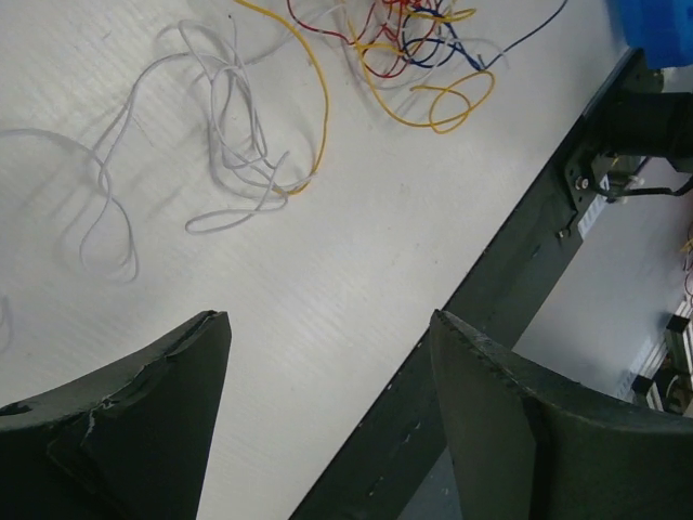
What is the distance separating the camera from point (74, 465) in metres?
0.06

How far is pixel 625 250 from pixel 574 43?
311 mm

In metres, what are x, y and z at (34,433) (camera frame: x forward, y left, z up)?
(0.052, 0.036, -0.020)

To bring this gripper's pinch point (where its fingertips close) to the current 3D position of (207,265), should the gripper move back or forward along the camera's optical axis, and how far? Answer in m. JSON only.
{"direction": "forward", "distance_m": 0.126}

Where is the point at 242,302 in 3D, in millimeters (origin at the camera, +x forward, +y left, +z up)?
(296, 67, -27)

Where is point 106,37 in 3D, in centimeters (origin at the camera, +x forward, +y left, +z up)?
(21.5, 11.4, 10.6)

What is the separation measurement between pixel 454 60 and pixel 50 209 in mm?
287

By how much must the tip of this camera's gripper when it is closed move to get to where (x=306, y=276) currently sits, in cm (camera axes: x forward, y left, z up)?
(17.1, 2.3, 0.6)

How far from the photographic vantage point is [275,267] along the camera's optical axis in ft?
0.99

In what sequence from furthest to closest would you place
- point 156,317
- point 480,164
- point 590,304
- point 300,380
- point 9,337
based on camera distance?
point 590,304 → point 480,164 → point 300,380 → point 156,317 → point 9,337

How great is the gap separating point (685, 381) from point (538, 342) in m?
0.56

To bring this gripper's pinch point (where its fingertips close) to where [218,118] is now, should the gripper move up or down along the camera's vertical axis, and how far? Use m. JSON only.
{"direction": "up", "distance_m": 0.096}

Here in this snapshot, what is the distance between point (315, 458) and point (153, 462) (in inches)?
12.47

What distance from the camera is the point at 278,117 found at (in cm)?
27.7

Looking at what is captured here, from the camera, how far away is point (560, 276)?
528 millimetres

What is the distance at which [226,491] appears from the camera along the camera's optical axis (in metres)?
0.33

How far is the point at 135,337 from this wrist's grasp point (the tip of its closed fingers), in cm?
16.3

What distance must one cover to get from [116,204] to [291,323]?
0.459 feet

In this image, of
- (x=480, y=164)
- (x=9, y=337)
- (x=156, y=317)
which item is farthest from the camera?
(x=480, y=164)

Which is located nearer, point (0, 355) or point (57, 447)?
point (57, 447)

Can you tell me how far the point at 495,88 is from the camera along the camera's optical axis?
0.38 m

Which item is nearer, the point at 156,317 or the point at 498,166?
the point at 156,317

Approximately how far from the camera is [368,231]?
13.47 inches

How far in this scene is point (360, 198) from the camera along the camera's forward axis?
12.96 inches

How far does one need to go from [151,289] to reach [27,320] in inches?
2.40

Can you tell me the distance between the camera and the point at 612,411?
0.07 metres

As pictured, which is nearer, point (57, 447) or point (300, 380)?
point (57, 447)
